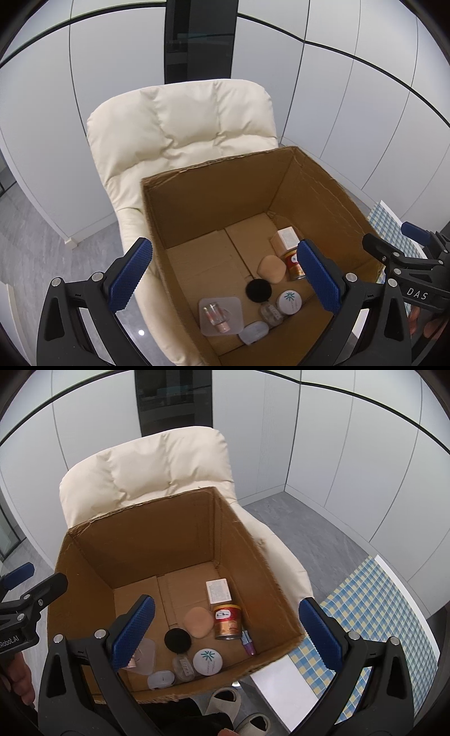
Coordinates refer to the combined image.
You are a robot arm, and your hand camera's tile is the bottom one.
How wide does the white carton located at x=218, y=592 measure? 44 millimeters.
Which of the pale oval case located at x=161, y=678 or the cream armchair located at x=146, y=466 is the shorter distance from the camera? The pale oval case.
Say the depth of the open cardboard box located at x=92, y=550. 270 millimeters.
